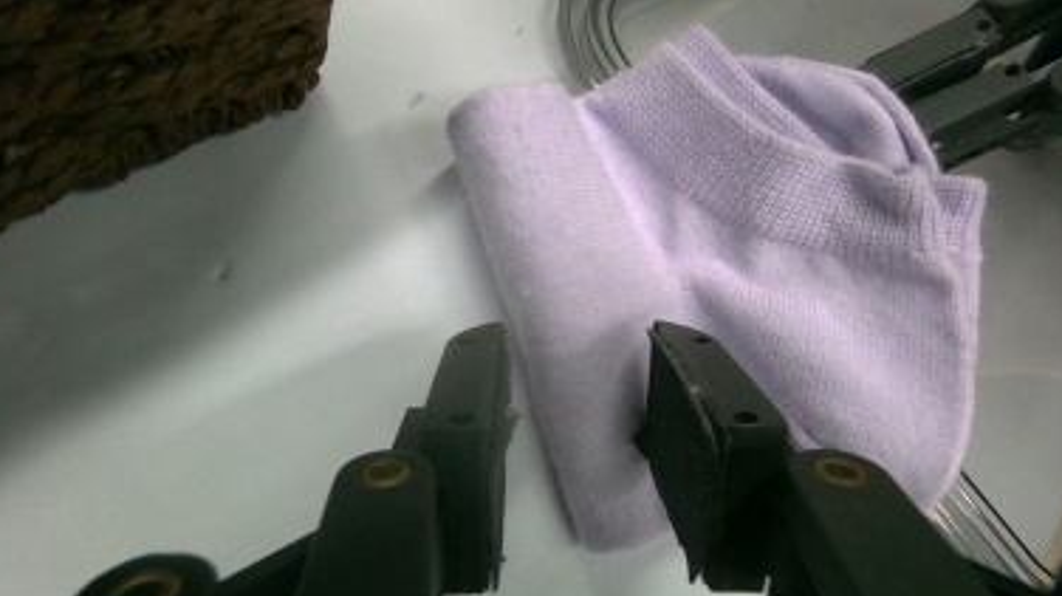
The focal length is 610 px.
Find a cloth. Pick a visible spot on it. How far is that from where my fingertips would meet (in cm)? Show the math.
Where the fingertips would meet: at (576, 371), depth ≈ 11.2 cm
Cloth: at (721, 199), depth ≈ 10.3 cm
Ahead = object depth - fingertip depth = 10.3 - 11.2 = -0.9 cm
Right of the fingertips ≈ 2.4 cm
Down from the fingertips ≈ -3.0 cm
Straight-line distance = √(ahead² + right² + down²) = √((-0.9)² + 2.4² + (-3.0)²) = 3.9 cm
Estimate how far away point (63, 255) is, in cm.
9.4
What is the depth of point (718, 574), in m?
0.07
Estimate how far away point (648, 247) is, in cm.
10.2
